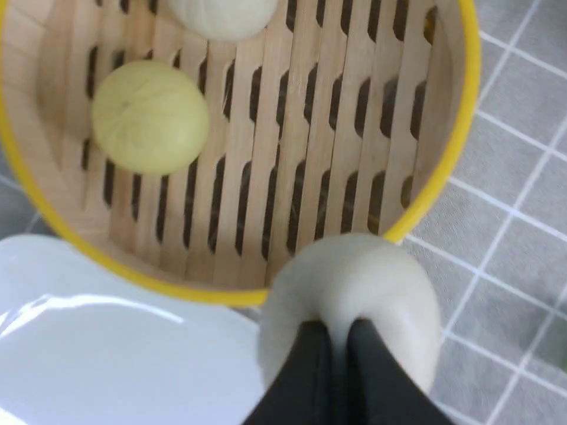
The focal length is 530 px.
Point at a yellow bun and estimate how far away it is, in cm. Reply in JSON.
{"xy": [150, 115], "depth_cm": 24.4}
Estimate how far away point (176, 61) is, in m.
0.271
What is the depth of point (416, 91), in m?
0.261
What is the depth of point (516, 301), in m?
0.295
